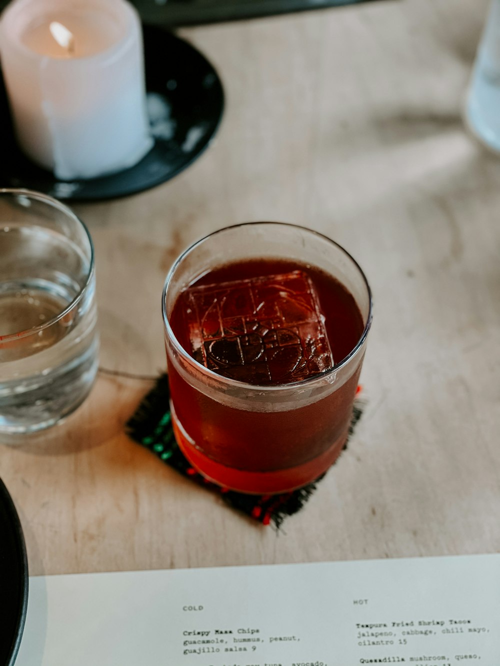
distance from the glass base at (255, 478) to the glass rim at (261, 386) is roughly 2.8 in
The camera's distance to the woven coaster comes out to 19.7 in.
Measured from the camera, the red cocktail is 17.5 in away.
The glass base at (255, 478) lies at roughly 18.6 in from the camera.
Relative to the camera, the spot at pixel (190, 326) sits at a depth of 18.0 in.
